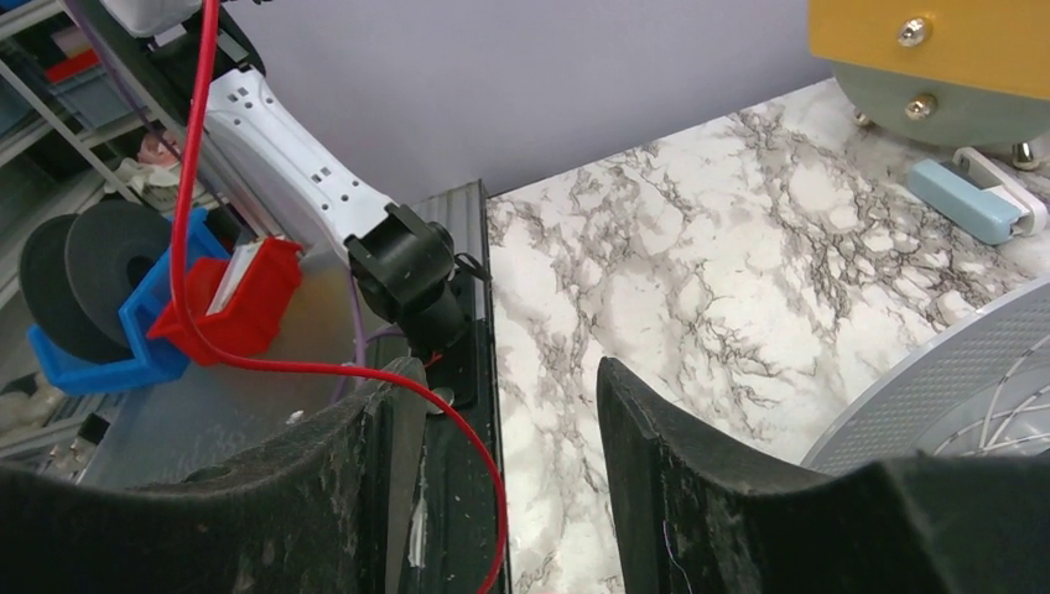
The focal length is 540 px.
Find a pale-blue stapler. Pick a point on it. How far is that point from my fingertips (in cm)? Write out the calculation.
Where the fingertips would meet: at (508, 368), depth ≈ 14.9 cm
Pale-blue stapler: at (967, 188), depth ≈ 43.6 cm
Ahead = object depth − fingertip depth = 43.6 − 14.9 = 28.7 cm
Right of the fingertips ≈ 36.7 cm
Down from the fingertips ≈ -11.1 cm
Straight-line distance = √(ahead² + right² + down²) = √(28.7² + 36.7² + (-11.1)²) = 47.9 cm
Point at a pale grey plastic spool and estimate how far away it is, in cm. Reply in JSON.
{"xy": [928, 399], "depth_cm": 20.6}
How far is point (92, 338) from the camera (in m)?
0.605
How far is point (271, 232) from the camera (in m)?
0.763
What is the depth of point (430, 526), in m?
0.420
